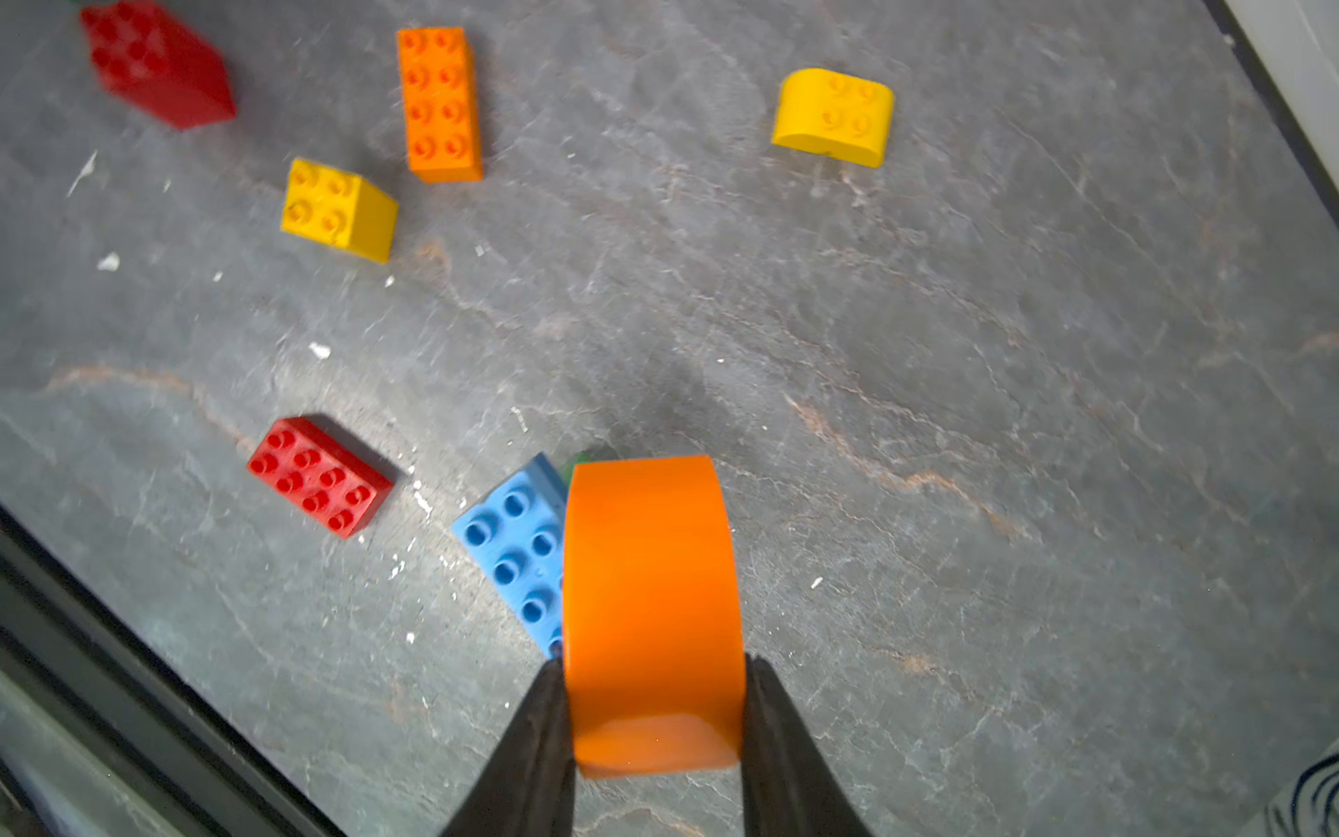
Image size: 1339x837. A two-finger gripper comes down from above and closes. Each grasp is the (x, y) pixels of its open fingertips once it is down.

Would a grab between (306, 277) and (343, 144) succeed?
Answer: Yes

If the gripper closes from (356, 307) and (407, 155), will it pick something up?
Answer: Yes

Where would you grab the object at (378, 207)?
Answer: [[349, 298], [365, 145]]

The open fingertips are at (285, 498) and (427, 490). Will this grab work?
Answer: No

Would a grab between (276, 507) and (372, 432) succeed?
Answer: Yes

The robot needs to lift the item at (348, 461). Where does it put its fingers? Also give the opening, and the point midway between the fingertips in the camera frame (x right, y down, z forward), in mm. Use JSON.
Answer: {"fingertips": [[250, 453], [408, 497]], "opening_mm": 89, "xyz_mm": [-185, 31, 266]}

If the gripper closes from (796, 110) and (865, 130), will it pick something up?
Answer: No

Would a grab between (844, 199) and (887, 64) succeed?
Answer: Yes

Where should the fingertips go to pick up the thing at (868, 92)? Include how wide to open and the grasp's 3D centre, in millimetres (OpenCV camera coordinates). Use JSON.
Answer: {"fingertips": [[824, 174], [845, 71]], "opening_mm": 53, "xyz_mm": [100, -155, 264]}

